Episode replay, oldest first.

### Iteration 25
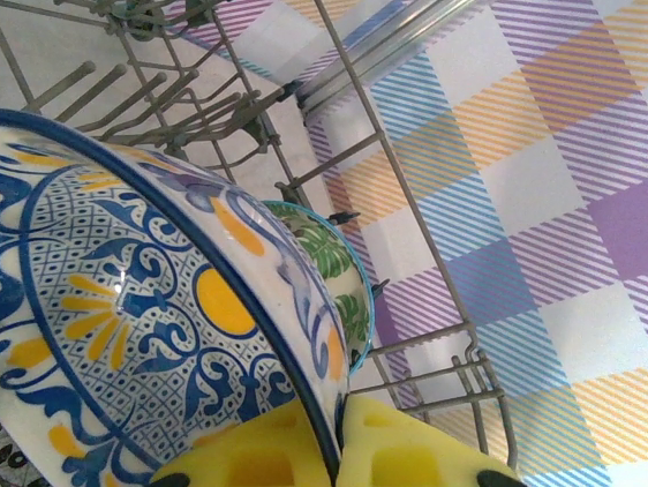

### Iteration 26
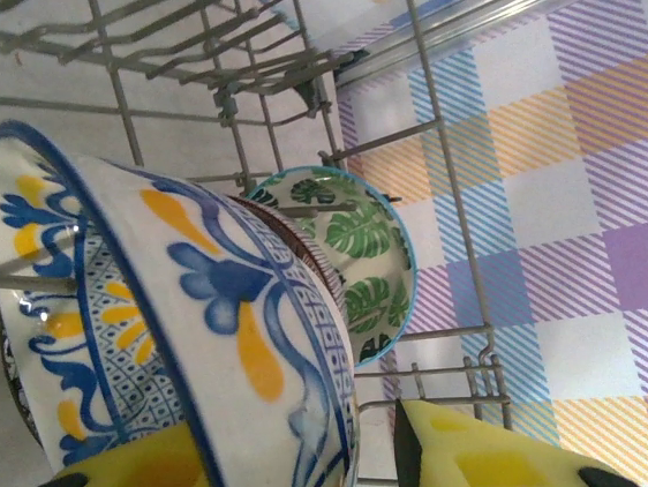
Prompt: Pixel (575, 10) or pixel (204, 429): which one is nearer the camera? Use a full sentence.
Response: Of the two, pixel (575, 10) and pixel (204, 429), the one nearest the camera is pixel (204, 429).

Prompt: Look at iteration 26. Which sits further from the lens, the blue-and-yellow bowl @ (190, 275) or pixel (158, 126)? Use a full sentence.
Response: Seen from the camera, of pixel (158, 126) and the blue-and-yellow bowl @ (190, 275) the further one is pixel (158, 126).

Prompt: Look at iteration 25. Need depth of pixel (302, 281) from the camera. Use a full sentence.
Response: Measured from the camera, pixel (302, 281) is 0.08 meters away.

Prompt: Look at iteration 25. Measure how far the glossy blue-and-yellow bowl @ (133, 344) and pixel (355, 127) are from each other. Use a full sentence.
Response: Taking depth into account, the glossy blue-and-yellow bowl @ (133, 344) and pixel (355, 127) are 0.55 meters apart.

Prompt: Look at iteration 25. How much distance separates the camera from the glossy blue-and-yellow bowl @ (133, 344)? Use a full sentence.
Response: The glossy blue-and-yellow bowl @ (133, 344) is at a depth of 0.14 meters.

